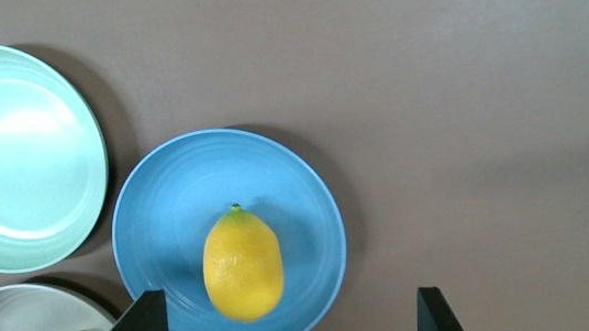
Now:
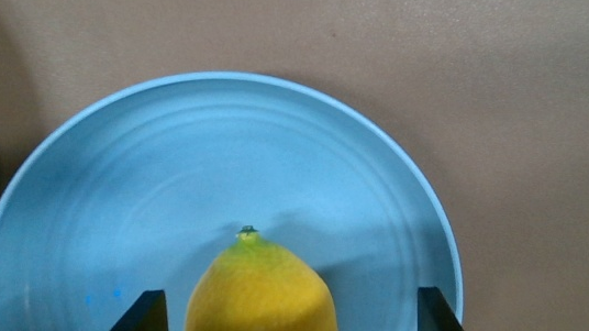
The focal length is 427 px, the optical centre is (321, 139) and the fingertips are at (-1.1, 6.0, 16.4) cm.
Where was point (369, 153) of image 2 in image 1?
[299, 168]
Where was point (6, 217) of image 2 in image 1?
[124, 196]
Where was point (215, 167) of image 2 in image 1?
[223, 173]
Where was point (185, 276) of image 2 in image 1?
[207, 227]
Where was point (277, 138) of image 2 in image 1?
[253, 158]
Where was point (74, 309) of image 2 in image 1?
[154, 241]
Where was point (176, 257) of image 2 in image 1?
[203, 218]
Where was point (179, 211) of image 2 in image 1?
[204, 195]
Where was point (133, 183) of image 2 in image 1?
[181, 180]
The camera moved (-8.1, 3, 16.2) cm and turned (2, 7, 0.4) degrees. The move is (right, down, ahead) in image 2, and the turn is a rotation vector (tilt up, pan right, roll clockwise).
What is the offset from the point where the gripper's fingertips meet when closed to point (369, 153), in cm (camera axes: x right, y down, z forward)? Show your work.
Same point in image 1: (299, 168)
Lens distortion: small
Corrected for the turn = (299, 168) rotated by (-2, -7, -0.4) degrees = (246, 184)
Disparity in x = 246 - 369 = -123 px
Pixels from centre = 246 - 321 = -75 px
Depth = (focal length * move right - pixels from centre * move ahead) / disparity = (427 * (-8.1) - (-75) * 16.2) / (-123) = (-3458.7 - (-1215)) / (-123) = -2243.7 / (-123) = 18.2 cm
Right of the camera = (x - centre x) * depth / focal length = (369 - 321) * 18.2 / 427 = 2.0 cm
Down from the camera = (y - centre y) * depth / focal length = (153 - 139) * 18.2 / 427 = 0.6 cm
Offset = (right, down, depth) - fingertips = (2.0, 0.6, 18.2) - (-1.1, 6.0, 16.4) = (3.1, -5.4, 1.8) cm
If I closed now, would that point be between the fingertips? no
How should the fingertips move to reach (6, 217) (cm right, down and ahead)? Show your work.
Same point in image 1: (124, 196)
Lens distortion: small
Corrected for the turn = (124, 196) rotated by (-2, -7, -0.4) degrees = (56, 217)
Disparity in x = 56 - 6 = 50 px
Pixels from centre = 56 - 321 = -265 px
Depth = (focal length * move right - pixels from centre * move ahead) / disparity = (427 * (-8.1) - (-265) * 16.2) / 50 = (-3458.7 - (-4293)) / 50 = 834.3 / 50 = 16.7 cm
Right of the camera ~ -12.5 cm
Down from the camera ~ 3.1 cm
Offset = (right, down, depth) - fingertips = (-12.5, 3.1, 16.7) - (-1.1, 6.0, 16.4) = (-11.4, -2.9, 0.3) cm
If I closed now, would that point be between the fingertips? no
